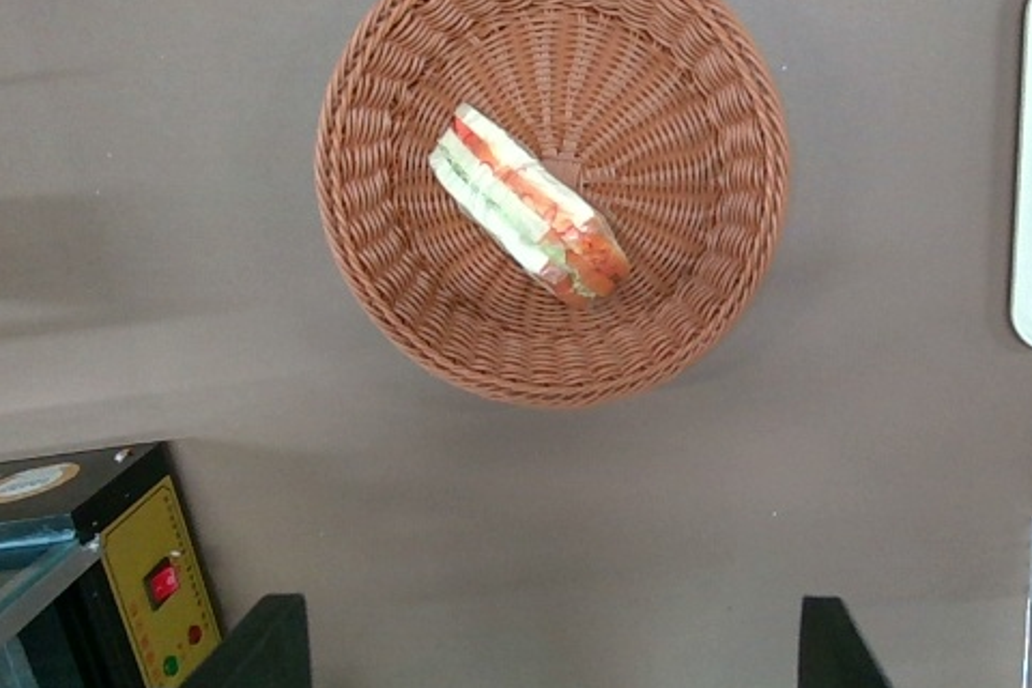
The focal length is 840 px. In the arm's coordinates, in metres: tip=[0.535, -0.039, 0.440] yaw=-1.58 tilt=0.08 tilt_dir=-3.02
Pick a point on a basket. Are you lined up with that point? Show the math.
Basket: at (383, 54)
Where the gripper would land: (592, 296)
Offset right in the image ≈ -0.126 m
Offset up in the image ≈ 0.140 m
Image right, in the arm's axes = (cos(yaw), sin(yaw)) = (cos(-1.58), sin(-1.58)) = (-0.009, -1.000)
Image up, in the arm's axes = (-sin(yaw), cos(yaw)) = (1.000, -0.009)
Move = offset right · image right + offset up · image up = -0.126 · (-0.009, -1.000) + 0.140 · (1.000, -0.009) = (0.141, 0.125) m
Goal = tip + move = (0.535, -0.039) + (0.141, 0.125) = (0.676, 0.086) m
Length of the move = √(0.141² + 0.125²) = 0.188 m
Lined up (within 0.02 m)? 0.188 ≥ 0.02, so no
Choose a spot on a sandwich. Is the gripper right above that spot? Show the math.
Sandwich: at (527, 203)
Where the gripper would land: (592, 296)
Offset right in the image ≈ -0.035 m
Offset up in the image ≈ 0.054 m
Image right, in the arm's axes = (cos(yaw), sin(yaw)) = (cos(-1.58), sin(-1.58)) = (-0.009, -1.000)
Image up, in the arm's axes = (-sin(yaw), cos(yaw)) = (1.000, -0.009)
Move = offset right · image right + offset up · image up = -0.035 · (-0.009, -1.000) + 0.054 · (1.000, -0.009) = (0.054, 0.035) m
Goal = tip + move = (0.535, -0.039) + (0.054, 0.035) = (0.589, -0.004) m
Length of the move = √(0.054² + 0.035²) = 0.064 m
Lined up (within 0.02 m)? 0.064 ≥ 0.02, so no
